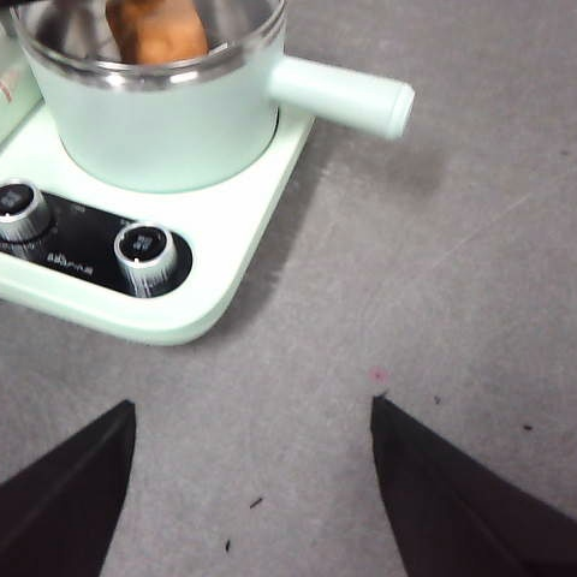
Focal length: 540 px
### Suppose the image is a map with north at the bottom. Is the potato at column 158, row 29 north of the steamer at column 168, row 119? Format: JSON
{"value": "no"}

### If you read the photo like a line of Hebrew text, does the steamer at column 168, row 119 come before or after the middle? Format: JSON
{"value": "after"}

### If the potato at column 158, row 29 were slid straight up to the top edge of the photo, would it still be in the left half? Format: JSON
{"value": "yes"}

